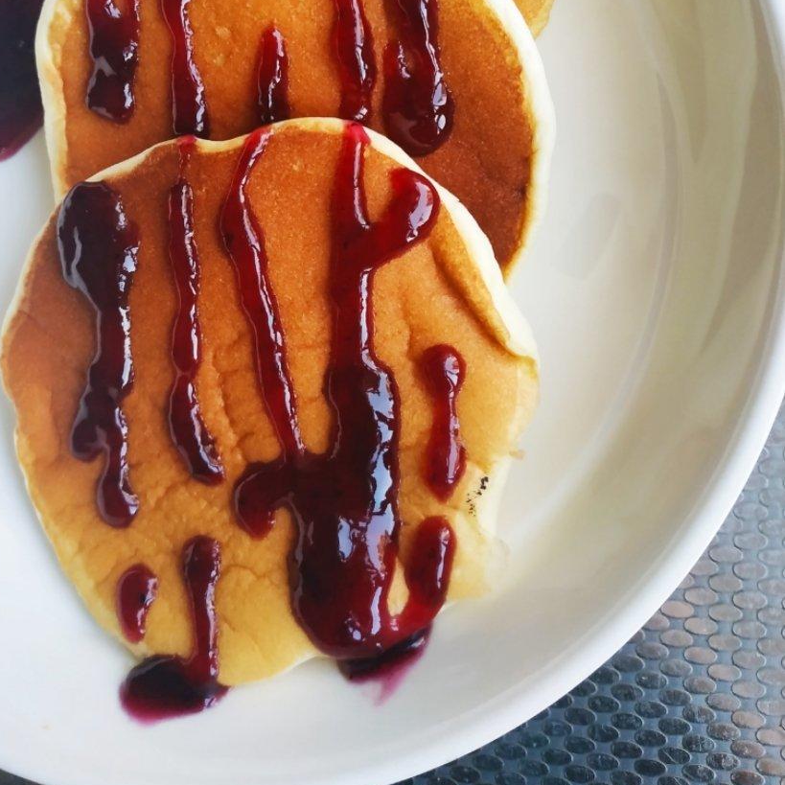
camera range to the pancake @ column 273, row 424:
32 centimeters
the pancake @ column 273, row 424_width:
11 centimeters
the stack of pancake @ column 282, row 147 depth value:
31 centimeters
